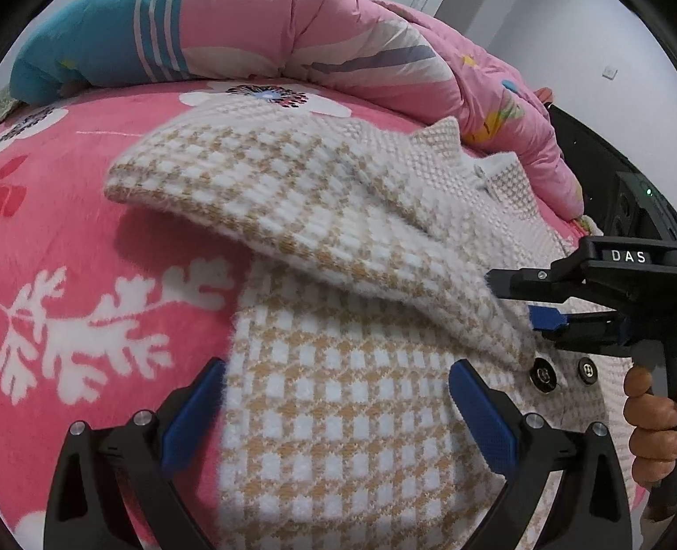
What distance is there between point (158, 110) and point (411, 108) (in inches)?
18.03

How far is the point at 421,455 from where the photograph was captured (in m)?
0.082

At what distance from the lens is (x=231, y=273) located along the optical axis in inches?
4.73

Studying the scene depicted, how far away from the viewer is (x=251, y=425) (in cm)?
7.3

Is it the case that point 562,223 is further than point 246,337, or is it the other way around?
point 562,223

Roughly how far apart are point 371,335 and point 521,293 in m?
0.093

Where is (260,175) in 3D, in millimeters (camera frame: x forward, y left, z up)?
(109, 34, 43)

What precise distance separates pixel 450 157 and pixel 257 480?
0.385 metres

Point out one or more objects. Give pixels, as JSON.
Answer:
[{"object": "pink quilt", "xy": [336, 40]}, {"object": "bed", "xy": [72, 177]}]

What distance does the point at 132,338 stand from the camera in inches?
3.30

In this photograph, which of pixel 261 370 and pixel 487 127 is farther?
pixel 487 127

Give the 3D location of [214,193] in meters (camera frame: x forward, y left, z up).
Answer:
(0.094, 0.048, 0.032)

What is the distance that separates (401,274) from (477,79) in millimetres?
597

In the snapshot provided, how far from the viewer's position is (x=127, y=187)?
0.087m

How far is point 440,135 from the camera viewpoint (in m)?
0.326

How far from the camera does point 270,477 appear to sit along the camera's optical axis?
64 mm

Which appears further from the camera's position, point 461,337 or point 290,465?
point 461,337

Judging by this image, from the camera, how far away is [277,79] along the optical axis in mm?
424
